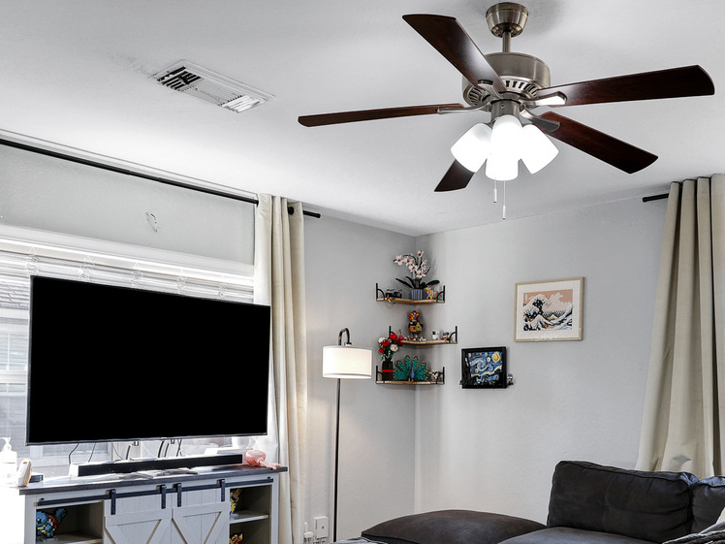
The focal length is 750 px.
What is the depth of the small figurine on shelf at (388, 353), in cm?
539.8
